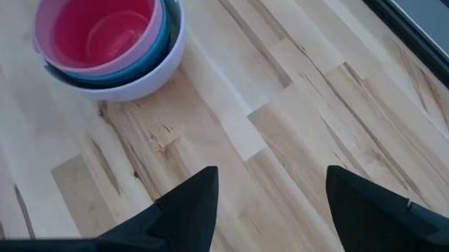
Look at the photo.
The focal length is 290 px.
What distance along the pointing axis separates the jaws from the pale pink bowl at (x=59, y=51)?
About 250 mm.
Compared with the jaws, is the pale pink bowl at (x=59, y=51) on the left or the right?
Easy: left.
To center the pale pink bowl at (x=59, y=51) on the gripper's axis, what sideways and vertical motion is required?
Shift 233 mm left and 24 mm up.
